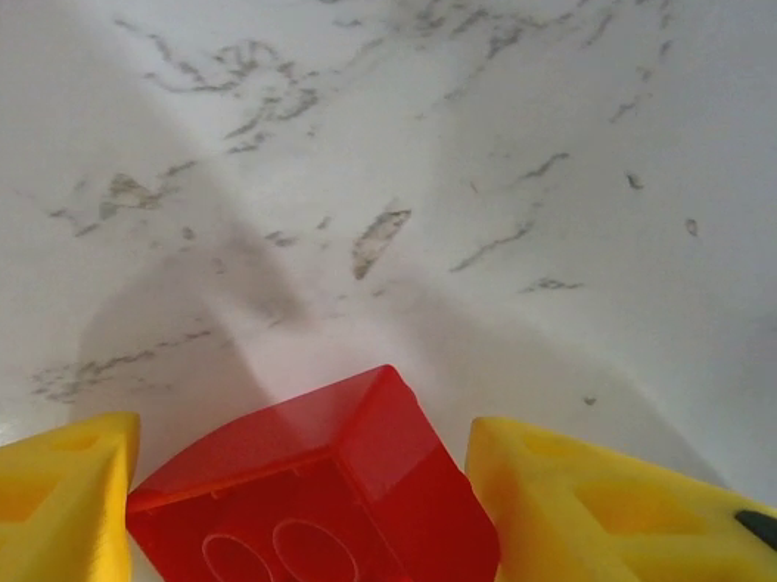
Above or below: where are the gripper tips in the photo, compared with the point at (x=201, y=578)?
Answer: above
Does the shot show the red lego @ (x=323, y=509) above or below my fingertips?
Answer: below
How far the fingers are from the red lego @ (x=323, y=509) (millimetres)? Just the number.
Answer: 14
